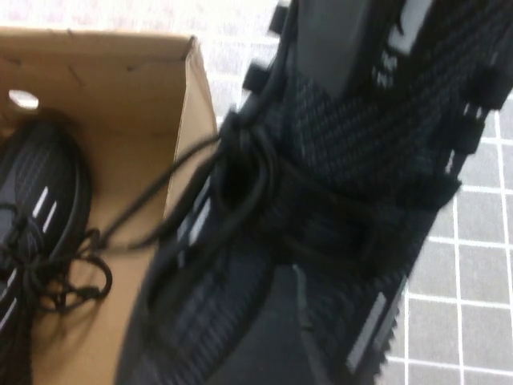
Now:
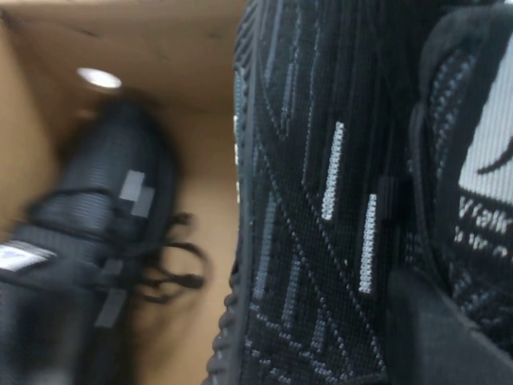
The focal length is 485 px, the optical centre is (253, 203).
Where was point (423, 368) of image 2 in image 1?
on the gripper
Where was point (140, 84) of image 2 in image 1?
[56, 106]
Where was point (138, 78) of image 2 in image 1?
[53, 100]
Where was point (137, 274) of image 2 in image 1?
[41, 287]
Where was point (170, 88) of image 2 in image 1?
[85, 111]
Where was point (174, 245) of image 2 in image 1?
[82, 259]
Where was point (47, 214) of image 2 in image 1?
out of view
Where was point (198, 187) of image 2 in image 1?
[109, 203]
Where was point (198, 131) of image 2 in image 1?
[112, 151]
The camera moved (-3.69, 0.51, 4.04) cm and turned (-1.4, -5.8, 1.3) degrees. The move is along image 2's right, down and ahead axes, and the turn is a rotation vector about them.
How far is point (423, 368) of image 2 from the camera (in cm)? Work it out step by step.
In image 1: it moves with the camera, so can't triangulate
Estimated depth ≈ 7.2 cm
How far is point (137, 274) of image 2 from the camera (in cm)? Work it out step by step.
In image 1: (41, 287)
Lens distortion: small
Without the rotation = (41, 287) rotated by (1.4, 5.8, -1.3) degrees = (100, 276)
Disparity in x = 100 - 137 = -37 px
Pixels from centre = 100 - 253 = -153 px
Depth = (focal length · move right - pixels from centre · move ahead) / disparity = (485 · (-3.69) - (-153) · 4.04) / (-37) = (-1789.65 - (-618.12)) / (-37) = -1171.53 / (-37) = 31.7 cm
